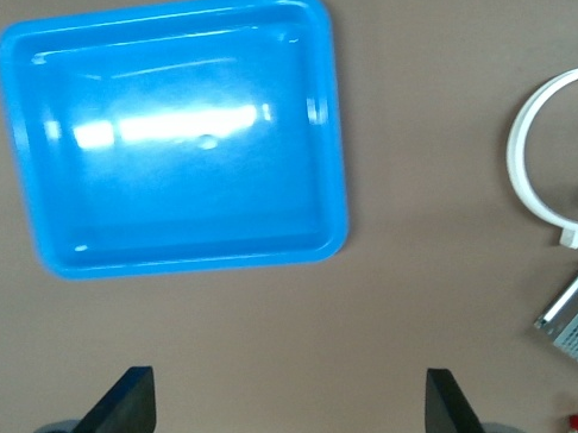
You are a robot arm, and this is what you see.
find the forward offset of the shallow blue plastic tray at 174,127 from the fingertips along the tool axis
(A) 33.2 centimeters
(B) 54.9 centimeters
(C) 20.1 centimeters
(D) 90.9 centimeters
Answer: A
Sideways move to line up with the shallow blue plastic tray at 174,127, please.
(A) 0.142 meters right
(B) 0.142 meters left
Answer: B
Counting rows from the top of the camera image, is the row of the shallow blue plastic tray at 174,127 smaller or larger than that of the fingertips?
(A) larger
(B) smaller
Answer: B
